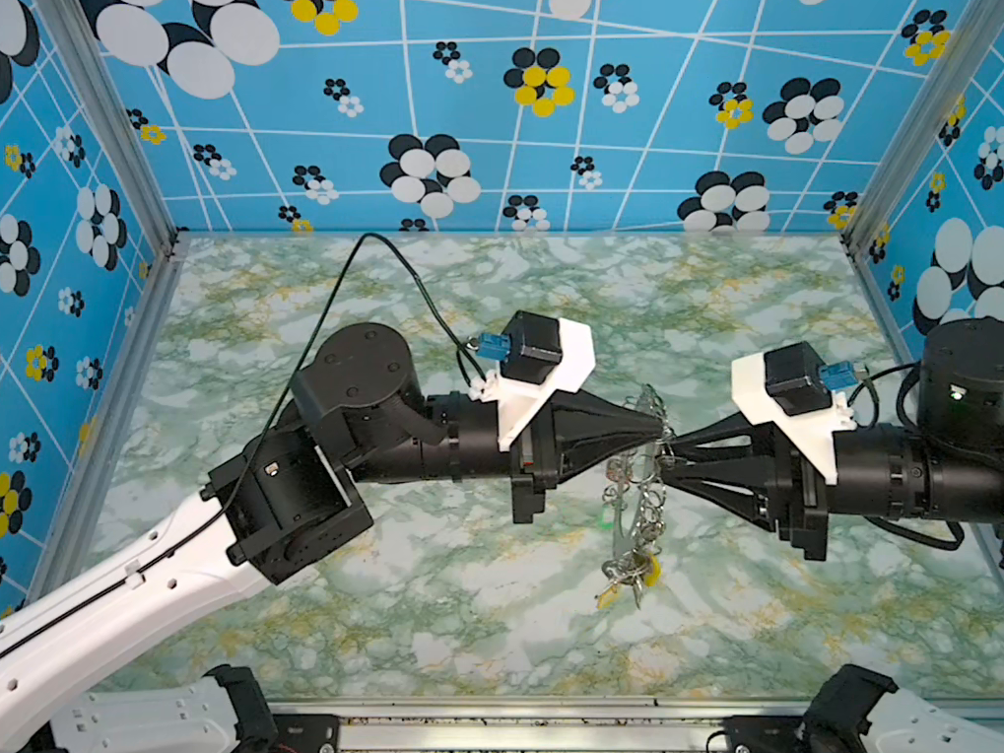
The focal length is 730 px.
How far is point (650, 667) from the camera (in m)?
0.805
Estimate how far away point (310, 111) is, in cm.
107.8
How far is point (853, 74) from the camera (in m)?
1.027
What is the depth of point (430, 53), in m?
1.015
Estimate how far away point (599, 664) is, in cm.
80.7
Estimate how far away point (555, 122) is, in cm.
109.3
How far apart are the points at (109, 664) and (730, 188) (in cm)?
107.6
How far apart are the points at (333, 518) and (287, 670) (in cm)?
47.2
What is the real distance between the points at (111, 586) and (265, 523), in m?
0.092
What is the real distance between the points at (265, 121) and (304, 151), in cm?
7.6
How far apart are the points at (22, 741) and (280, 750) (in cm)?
40.2
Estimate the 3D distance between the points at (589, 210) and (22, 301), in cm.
84.0
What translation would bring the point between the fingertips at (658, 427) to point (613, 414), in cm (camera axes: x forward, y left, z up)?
-1.2, 3.2, 1.0
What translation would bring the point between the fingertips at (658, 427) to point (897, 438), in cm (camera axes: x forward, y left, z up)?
-3.5, -13.6, -0.1
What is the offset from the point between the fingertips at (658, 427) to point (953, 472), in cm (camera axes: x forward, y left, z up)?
-5.4, -15.8, -1.7
